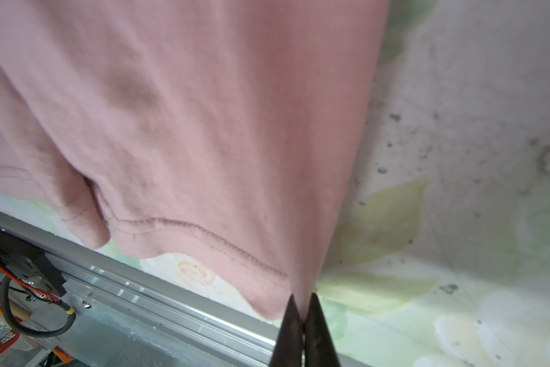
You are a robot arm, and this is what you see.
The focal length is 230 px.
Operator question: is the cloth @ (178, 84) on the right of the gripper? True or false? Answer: False
